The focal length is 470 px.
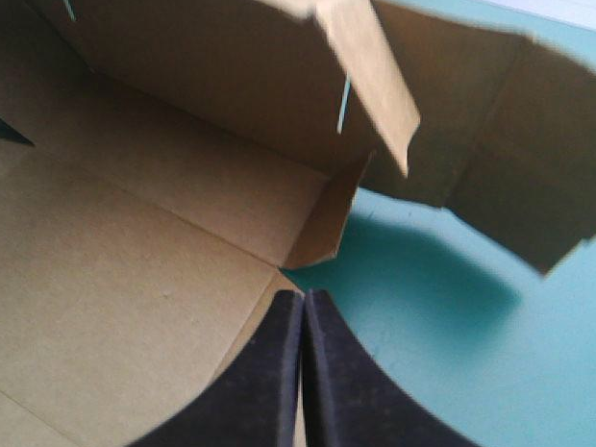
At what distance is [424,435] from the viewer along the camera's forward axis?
0.064 m

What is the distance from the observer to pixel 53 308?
1.224 feet

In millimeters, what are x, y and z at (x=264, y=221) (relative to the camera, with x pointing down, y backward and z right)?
(-2, -421, -29)

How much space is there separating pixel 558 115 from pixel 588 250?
0.694 feet

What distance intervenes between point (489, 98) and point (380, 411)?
265mm

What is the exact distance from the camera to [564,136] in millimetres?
275

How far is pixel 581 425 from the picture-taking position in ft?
1.147

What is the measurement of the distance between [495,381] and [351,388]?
332 millimetres

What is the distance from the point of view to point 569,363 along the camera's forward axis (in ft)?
1.225

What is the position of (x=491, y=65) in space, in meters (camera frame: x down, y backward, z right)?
(-0.090, -0.270, 0.111)

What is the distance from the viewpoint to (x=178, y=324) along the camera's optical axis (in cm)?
37.1

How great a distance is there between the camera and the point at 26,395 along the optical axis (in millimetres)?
340

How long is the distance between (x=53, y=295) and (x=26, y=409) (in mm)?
83

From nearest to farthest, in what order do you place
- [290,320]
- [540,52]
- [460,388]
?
[290,320] → [540,52] → [460,388]

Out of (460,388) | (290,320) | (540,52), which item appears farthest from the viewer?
(460,388)

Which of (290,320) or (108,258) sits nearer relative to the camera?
(290,320)

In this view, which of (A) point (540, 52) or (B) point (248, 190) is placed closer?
(A) point (540, 52)

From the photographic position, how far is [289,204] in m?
0.431

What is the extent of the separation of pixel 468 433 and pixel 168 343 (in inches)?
8.84

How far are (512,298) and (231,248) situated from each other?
239 mm

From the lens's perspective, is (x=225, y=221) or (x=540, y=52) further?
(x=225, y=221)

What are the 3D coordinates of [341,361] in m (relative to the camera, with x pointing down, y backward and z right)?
(0.024, -0.086, 0.008)

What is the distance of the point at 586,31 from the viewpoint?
0.564 metres
